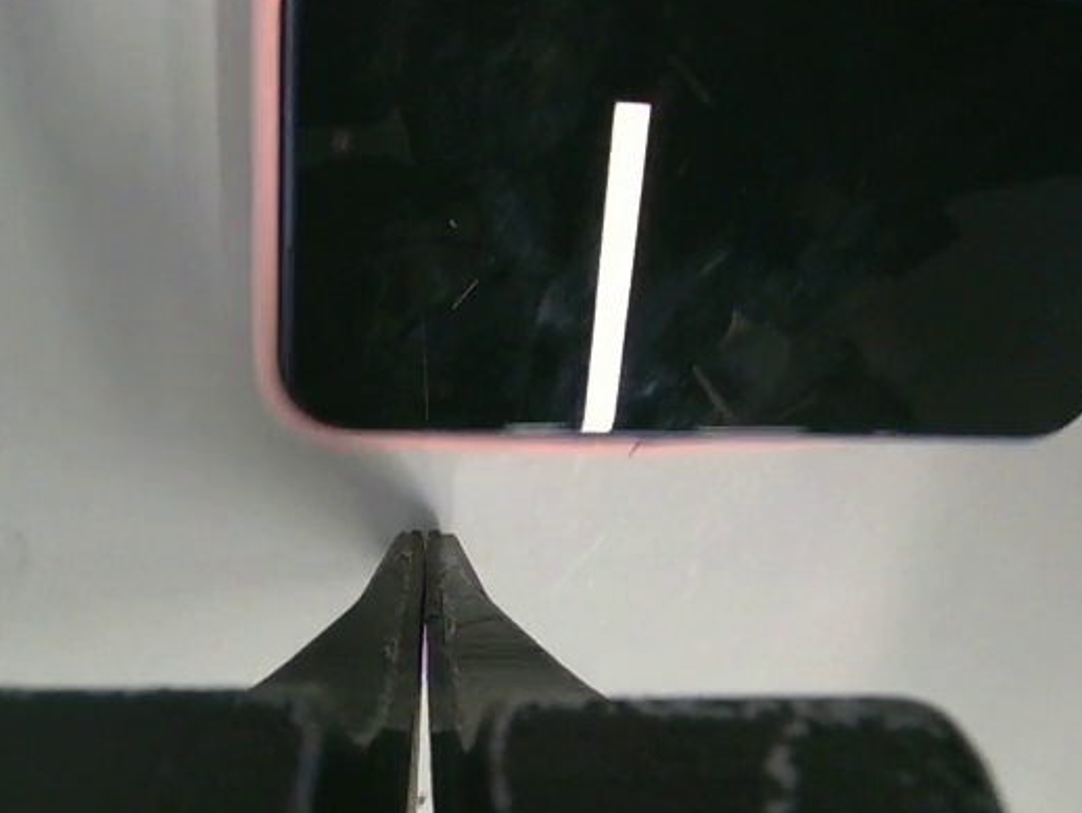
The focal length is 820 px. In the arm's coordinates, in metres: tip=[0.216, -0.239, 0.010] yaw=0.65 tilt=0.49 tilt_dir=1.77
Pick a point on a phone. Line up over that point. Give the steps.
Phone: pixel (617, 197)
Where the gripper would land: (417, 549)
Gap right in the image ≈ 0.026 m
Gap up in the image ≈ 0.064 m
Image right, in the arm's axes = (cos(yaw), sin(yaw)) = (cos(0.65), sin(0.65)) = (0.796, 0.605)
Image up, in the arm's axes = (-sin(yaw), cos(yaw)) = (-0.605, 0.796)
Move = gap right × image right + gap up × image up = 0.026 × (0.796, 0.605) + 0.064 × (-0.605, 0.796) = (-0.018, 0.067) m
New position = tip + move = (0.216, -0.239) + (-0.018, 0.067) = (0.198, -0.172) m
Length of the move = √((-0.018)² + 0.067²) = 0.069 m
Lined up already (within 0.02 m)? 0.069 ≥ 0.02, so no
